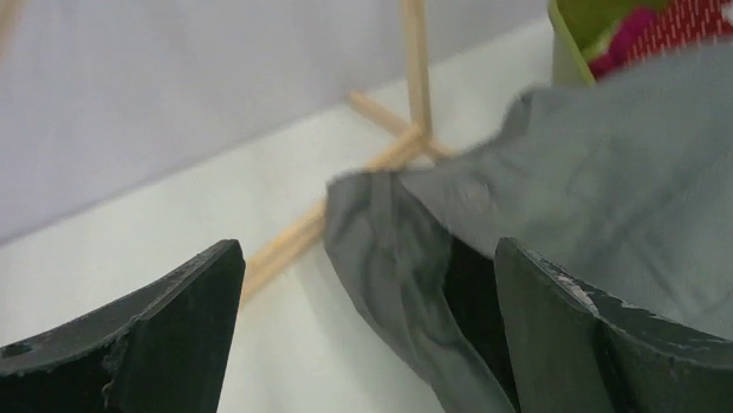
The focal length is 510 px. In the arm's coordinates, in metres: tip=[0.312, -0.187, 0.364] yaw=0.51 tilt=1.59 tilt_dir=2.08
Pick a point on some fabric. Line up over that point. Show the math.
Fabric: at (661, 178)
Going straight down, the gripper lands: below the picture
Offset right in the picture ~ 0.112 m
Offset up in the picture ~ 0.049 m
Picture right, in the arm's axes = (cos(yaw), sin(yaw)) = (cos(0.51), sin(0.51)) = (0.873, 0.488)
Picture up, in the arm's axes = (-sin(yaw), cos(yaw)) = (-0.488, 0.873)
Move = offset right * picture right + offset up * picture up = 0.112 * (0.873, 0.488) + 0.049 * (-0.488, 0.873) = (0.074, 0.097) m
New position = tip + move = (0.312, -0.187) + (0.074, 0.097) = (0.386, -0.090) m
Length of the move = sqrt(0.074**2 + 0.097**2) = 0.122 m
Lined up already (within 0.02 m)? 0.122 >= 0.02, so no
